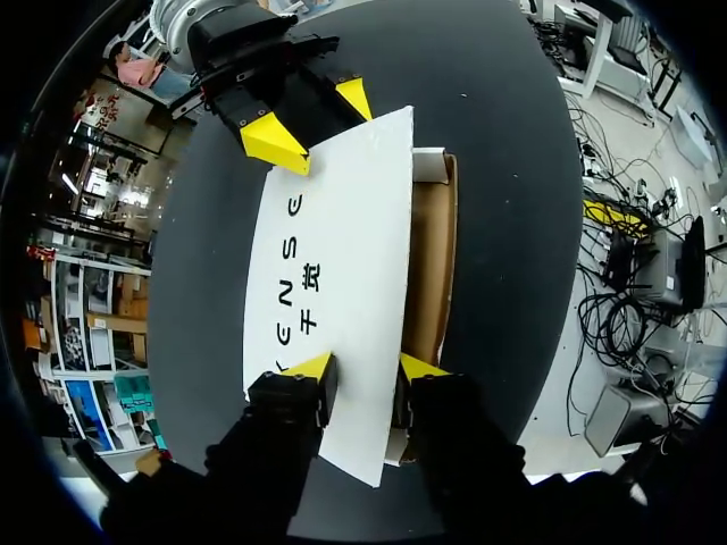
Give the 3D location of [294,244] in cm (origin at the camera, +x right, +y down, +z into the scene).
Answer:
(-3.9, -1.2, 12.9)

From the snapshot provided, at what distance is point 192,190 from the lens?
1.063ft

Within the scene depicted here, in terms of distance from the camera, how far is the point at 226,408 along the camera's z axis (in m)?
0.229

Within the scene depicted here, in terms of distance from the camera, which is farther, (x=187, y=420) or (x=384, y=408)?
(x=187, y=420)

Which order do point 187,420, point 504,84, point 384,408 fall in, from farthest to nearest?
1. point 187,420
2. point 504,84
3. point 384,408

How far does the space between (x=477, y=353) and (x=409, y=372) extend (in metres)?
0.078

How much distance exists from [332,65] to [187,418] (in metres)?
0.533

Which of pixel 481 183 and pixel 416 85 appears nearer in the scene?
pixel 481 183

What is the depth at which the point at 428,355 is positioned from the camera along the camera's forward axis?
0.471ft

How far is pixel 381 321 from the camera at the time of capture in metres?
0.096

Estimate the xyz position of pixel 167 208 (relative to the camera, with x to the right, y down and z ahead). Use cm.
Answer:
(-42.8, -12.6, 37.7)

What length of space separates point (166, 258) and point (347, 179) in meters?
0.437

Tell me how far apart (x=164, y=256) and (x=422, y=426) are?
0.509 metres

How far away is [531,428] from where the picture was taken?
11.2 cm

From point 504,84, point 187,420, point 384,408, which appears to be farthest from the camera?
point 187,420

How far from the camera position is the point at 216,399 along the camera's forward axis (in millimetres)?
239

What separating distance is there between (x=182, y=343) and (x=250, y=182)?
274 millimetres

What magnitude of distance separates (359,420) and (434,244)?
0.113m

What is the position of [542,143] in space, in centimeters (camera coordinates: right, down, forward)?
(13.9, -9.7, 13.1)

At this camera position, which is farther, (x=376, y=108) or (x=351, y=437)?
(x=376, y=108)

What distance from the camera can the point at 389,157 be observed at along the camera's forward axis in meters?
0.101

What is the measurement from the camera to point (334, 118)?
8.27 inches

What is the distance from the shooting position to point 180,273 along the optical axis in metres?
0.304
